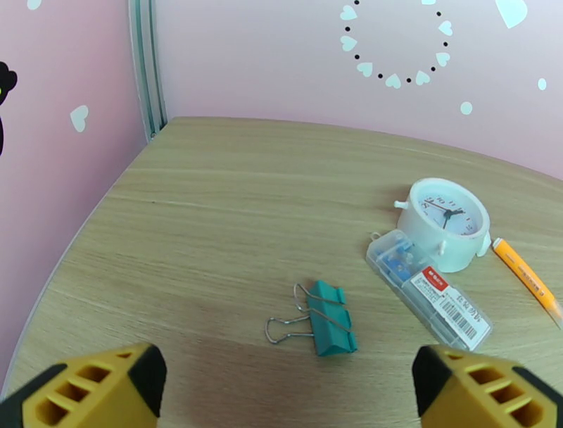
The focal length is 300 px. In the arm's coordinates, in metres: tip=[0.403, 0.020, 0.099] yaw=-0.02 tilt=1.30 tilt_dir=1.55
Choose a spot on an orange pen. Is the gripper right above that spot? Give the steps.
Orange pen: pixel (505, 251)
Spot straight below the gripper: (286, 411)
Error right in the image ≈ 0.226 m
Error up in the image ≈ 0.121 m
Image right, in the arm's axes = (cos(yaw), sin(yaw)) = (cos(-0.02), sin(-0.02)) = (1.000, -0.020)
Image up, in the arm's axes = (-sin(yaw), cos(yaw)) = (0.020, 1.000)
Move = error right × image right + error up × image up = 0.226 × (1.000, -0.020) + 0.121 × (0.020, 1.000) = (0.228, 0.116) m
Goal = tip + move = (0.403, 0.020) + (0.228, 0.116) = (0.631, 0.136) m
Distance to move = √(0.228² + 0.116²) = 0.256 m
Lined up (within 0.02 m)? 0.256 ≥ 0.02, so no
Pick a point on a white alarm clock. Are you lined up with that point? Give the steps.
White alarm clock: pixel (444, 219)
Spot straight below the gripper: (286, 411)
Error right in the image ≈ 0.140 m
Error up in the image ≈ 0.143 m
Image right, in the arm's axes = (cos(yaw), sin(yaw)) = (cos(-0.02), sin(-0.02)) = (1.000, -0.020)
Image up, in the arm's axes = (-sin(yaw), cos(yaw)) = (0.020, 1.000)
Move = error right × image right + error up × image up = 0.140 × (1.000, -0.020) + 0.143 × (0.020, 1.000) = (0.143, 0.140) m
Goal = tip + move = (0.403, 0.020) + (0.143, 0.140) = (0.546, 0.160) m
Distance to move = √(0.143² + 0.140²) = 0.200 m
Lined up (within 0.02 m)? 0.200 ≥ 0.02, so no
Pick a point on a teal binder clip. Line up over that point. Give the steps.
Teal binder clip: pixel (331, 323)
Spot straight below the gripper: (286, 411)
Error right in the image ≈ 0.029 m
Error up in the image ≈ 0.059 m
Image right, in the arm's axes = (cos(yaw), sin(yaw)) = (cos(-0.02), sin(-0.02)) = (1.000, -0.020)
Image up, in the arm's axes = (-sin(yaw), cos(yaw)) = (0.020, 1.000)
Move = error right × image right + error up × image up = 0.029 × (1.000, -0.020) + 0.059 × (0.020, 1.000) = (0.030, 0.058) m
Goal = tip + move = (0.403, 0.020) + (0.030, 0.058) = (0.433, 0.078) m
Distance to move = √(0.030² + 0.058²) = 0.065 m
Lined up before the move (within 0.02 m)? 0.065 ≥ 0.02, so no
